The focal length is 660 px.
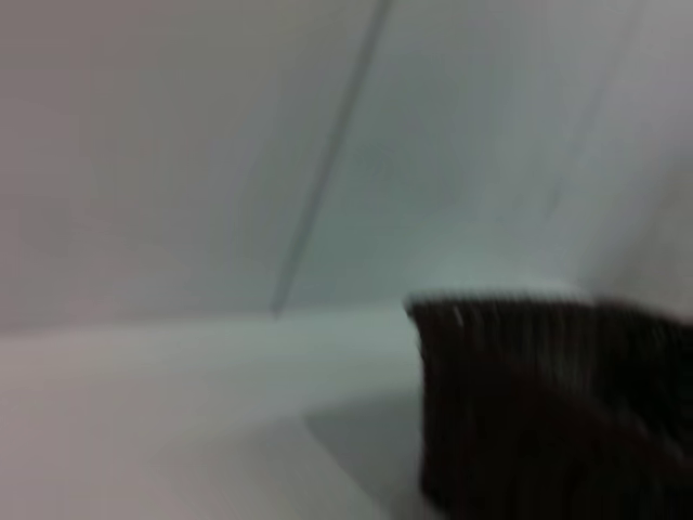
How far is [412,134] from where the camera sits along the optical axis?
1.896ft

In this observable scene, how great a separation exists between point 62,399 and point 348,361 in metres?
0.249

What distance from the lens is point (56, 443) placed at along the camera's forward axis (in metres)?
0.365

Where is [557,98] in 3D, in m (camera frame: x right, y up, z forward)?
(0.223, 0.169, 0.681)

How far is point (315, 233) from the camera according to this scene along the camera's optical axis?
572 millimetres

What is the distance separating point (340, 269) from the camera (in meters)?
0.619

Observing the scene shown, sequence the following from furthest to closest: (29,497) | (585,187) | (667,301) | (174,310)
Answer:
(667,301), (585,187), (174,310), (29,497)

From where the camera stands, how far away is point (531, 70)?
24.71 inches

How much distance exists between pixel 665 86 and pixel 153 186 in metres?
0.656

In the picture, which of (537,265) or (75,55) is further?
(537,265)

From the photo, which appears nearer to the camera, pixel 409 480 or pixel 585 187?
pixel 409 480

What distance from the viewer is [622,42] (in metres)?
0.698

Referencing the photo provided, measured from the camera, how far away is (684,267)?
1138mm

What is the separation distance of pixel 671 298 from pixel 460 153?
72.4cm

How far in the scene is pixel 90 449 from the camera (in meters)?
0.369

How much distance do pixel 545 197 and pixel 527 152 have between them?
9.4cm

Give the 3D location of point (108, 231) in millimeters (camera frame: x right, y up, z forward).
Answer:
(-154, 21, 445)

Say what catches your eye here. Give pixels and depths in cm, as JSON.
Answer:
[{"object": "basket", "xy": [547, 406], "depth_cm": 34.1}]
